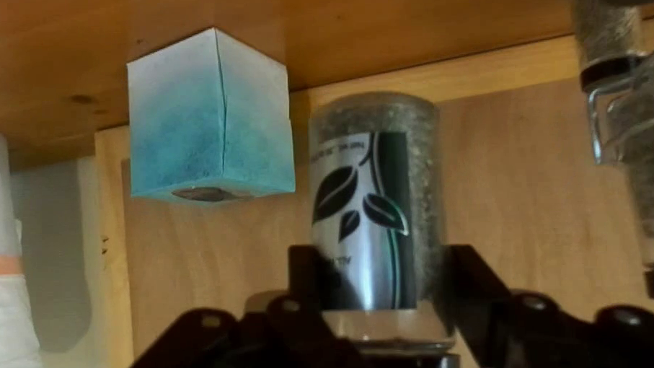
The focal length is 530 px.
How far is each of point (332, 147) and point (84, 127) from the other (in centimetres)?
58.6

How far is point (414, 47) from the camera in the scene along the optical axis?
52.0cm

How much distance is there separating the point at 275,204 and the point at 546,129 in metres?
0.281

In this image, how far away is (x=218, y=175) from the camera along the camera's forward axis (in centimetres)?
42.4

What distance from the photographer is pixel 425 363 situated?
141 millimetres

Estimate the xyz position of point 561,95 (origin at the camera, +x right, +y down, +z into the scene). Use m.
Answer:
(0.217, -0.082, 0.518)

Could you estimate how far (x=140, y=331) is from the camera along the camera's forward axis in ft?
2.039

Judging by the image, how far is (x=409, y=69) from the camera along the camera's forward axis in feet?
1.844

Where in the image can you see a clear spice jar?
(373,182)

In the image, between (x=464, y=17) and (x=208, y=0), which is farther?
(x=464, y=17)

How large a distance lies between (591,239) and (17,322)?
0.624 m

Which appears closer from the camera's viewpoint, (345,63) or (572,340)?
(572,340)

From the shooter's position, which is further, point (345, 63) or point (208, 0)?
point (345, 63)

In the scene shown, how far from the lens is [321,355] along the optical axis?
9.8 cm

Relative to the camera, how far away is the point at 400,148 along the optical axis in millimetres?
156

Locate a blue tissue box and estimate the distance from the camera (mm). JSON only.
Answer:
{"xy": [211, 125], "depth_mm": 430}

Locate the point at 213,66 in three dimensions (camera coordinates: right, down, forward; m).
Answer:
(-0.095, -0.098, 0.441)

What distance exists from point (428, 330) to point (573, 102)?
0.435 metres

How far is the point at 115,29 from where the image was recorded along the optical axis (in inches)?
16.68
